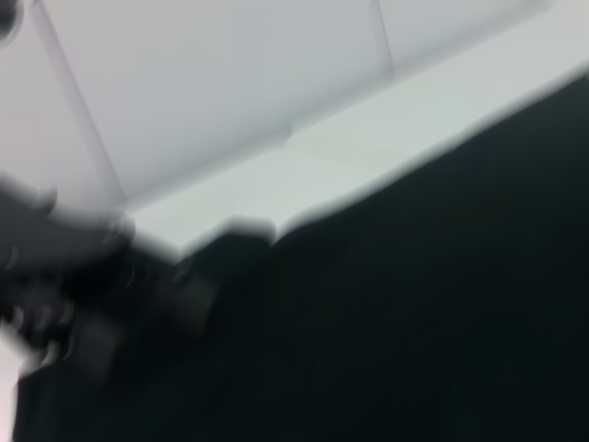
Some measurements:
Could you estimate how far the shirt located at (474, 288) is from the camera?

0.472 m

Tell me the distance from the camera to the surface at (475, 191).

0.604 m

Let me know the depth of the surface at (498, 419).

0.360 m

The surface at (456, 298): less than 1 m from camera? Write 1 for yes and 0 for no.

1

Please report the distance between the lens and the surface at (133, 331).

0.537 m

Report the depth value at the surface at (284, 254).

0.583 m

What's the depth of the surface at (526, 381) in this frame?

0.377 m

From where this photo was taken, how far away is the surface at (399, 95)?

0.928 m

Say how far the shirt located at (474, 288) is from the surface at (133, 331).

0.240 m

